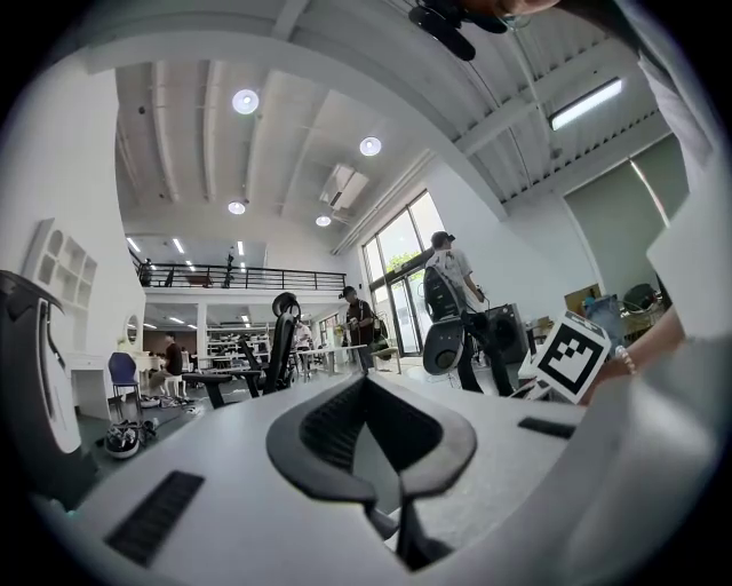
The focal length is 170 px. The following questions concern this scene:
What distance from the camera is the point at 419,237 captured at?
15.820 ft

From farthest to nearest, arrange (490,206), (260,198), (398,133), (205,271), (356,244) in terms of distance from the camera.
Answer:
(356,244), (260,198), (205,271), (398,133), (490,206)

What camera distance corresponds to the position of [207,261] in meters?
4.70

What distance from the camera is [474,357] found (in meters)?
2.70

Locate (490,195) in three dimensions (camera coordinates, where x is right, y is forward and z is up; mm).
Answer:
(1845, 2018, 1397)

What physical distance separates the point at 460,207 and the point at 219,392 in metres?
4.67

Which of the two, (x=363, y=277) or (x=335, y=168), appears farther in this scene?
(x=363, y=277)

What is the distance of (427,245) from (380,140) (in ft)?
10.89

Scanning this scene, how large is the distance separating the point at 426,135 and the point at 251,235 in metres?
6.44

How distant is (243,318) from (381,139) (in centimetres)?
773.8

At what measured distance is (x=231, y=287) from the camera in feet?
15.53

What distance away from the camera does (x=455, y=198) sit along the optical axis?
3491 millimetres

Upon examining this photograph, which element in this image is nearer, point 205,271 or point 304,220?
point 205,271

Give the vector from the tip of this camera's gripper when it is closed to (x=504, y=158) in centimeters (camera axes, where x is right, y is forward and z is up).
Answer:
(191.8, 151.1, 186.1)

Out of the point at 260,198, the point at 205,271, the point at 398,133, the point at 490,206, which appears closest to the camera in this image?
the point at 490,206

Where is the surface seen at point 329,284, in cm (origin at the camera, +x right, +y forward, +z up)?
(-142.7, 696.6, 22.3)

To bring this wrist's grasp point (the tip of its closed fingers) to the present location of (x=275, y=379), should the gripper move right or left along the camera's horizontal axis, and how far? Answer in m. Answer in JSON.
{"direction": "left", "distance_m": 0.465}

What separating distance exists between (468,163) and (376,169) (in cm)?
427.3

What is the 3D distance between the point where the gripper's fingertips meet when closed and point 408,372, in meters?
3.75

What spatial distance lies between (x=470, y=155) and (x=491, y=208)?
1.29m

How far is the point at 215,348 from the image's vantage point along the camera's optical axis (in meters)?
4.42

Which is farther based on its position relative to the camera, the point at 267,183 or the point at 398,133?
the point at 267,183

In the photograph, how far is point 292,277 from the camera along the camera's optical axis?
611.4 centimetres

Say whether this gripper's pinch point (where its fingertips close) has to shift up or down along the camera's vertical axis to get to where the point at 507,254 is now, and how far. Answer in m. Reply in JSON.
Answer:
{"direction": "up", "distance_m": 0.721}

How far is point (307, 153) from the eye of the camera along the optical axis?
4072 mm

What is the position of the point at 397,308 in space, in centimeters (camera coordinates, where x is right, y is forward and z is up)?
(107.7, 558.8, -61.5)

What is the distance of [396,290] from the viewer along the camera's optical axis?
5.67 meters
